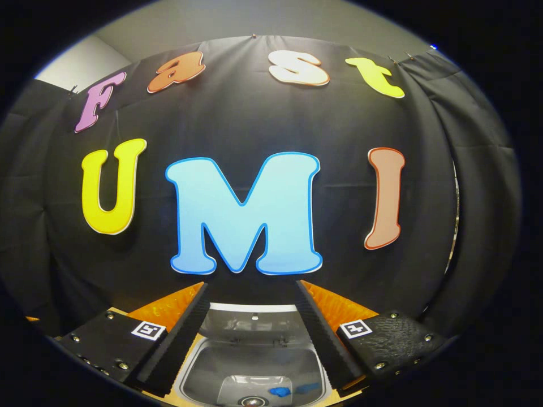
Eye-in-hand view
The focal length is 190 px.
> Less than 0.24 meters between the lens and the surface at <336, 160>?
no
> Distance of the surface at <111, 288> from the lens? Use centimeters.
Roughly 36.7 centimeters from the viewpoint.
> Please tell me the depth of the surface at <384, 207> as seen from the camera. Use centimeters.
I'd say 39.5 centimeters.
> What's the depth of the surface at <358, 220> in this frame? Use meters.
That's 0.393 meters.
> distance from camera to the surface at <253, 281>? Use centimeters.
The surface at <253, 281> sits about 37.4 centimeters away.
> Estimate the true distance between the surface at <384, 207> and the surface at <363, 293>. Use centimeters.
29.5 centimeters
